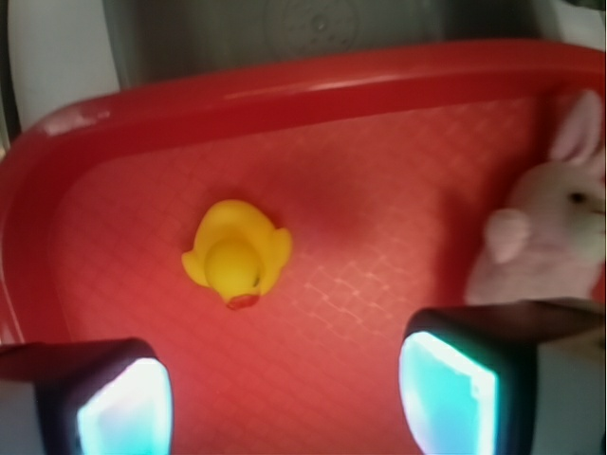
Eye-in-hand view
> What's the range from the camera to the duck at <237, 253>?
A) 10.5 centimeters B) 14.7 centimeters
A)
> If I'm looking through this camera, how far away is the point at <38, 232>?
A) 17.9 centimeters B) 11.6 centimeters C) 27.5 centimeters D) 7.6 centimeters
B)
> Say the depth of the point at <78, 72>.
A) 25.0 centimeters B) 11.6 centimeters C) 53.6 centimeters
B)
